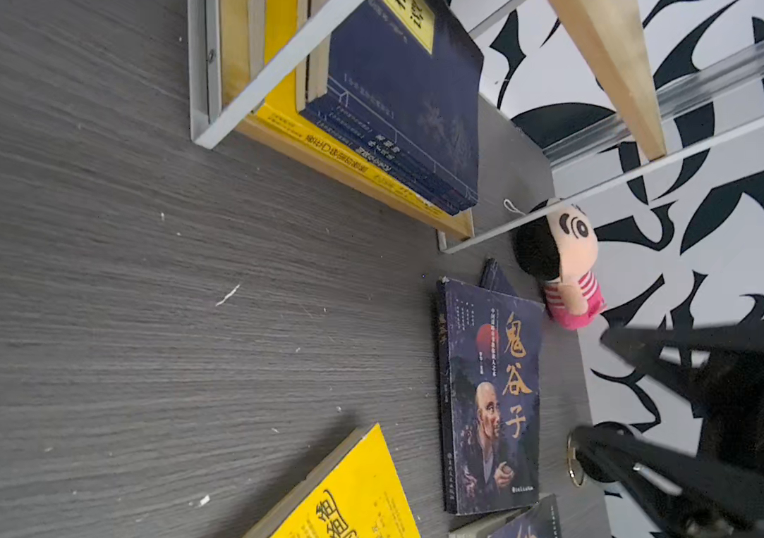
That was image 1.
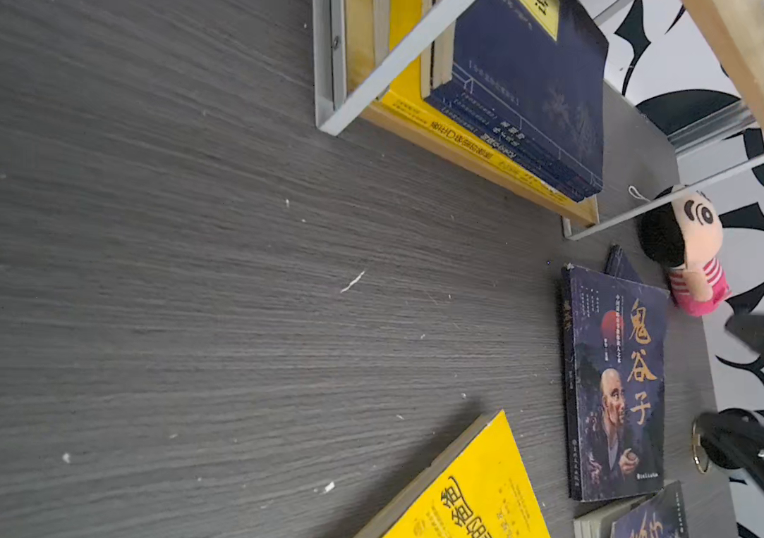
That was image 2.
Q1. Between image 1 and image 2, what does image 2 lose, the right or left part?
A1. right

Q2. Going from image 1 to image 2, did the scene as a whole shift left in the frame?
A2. no

